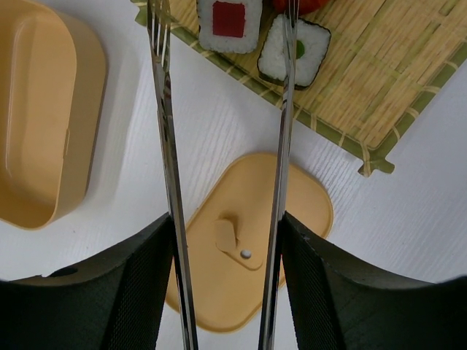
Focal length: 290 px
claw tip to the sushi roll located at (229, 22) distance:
12.6 centimetres
